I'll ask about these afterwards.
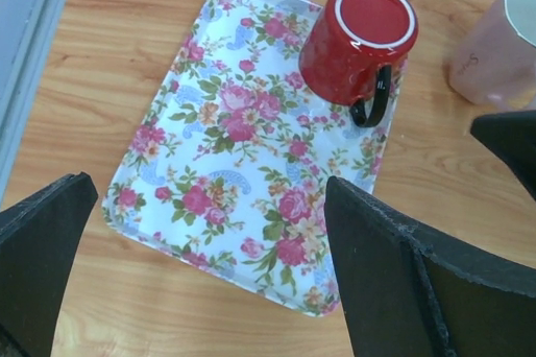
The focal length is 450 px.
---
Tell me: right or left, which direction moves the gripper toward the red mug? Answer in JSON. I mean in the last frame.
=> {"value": "right"}
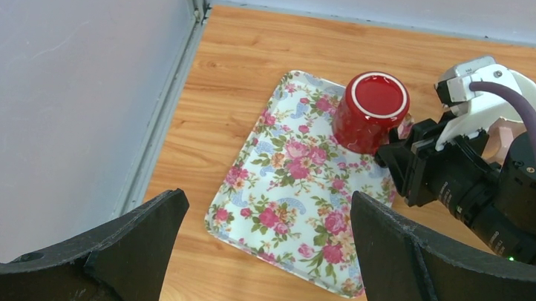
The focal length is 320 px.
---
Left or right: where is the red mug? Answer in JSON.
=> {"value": "right"}
